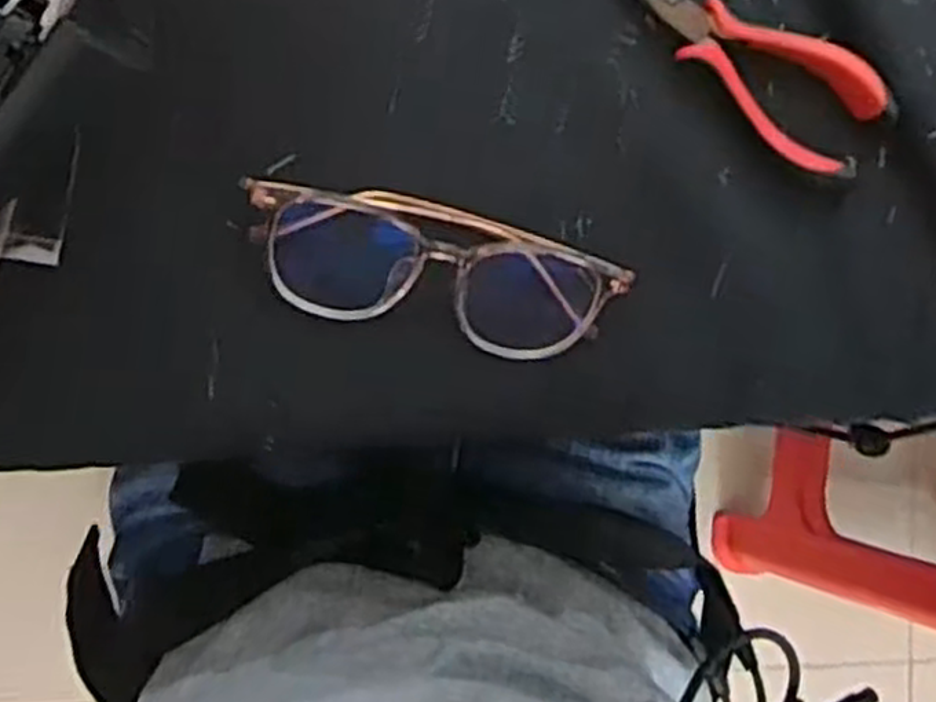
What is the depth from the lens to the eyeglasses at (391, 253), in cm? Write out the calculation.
Edge pixels: (245, 192), (633, 281)
Real size parallel to the image plane ≈ 13.8 cm
Apparent size = √((633 − 245)² + (281 − 192)²) = 398 px
Focal length ≈ 1000 px
Depth = focal length × real size ÷ apparent size = 1000 × 13.8 ÷ 398 = 34.7 cm
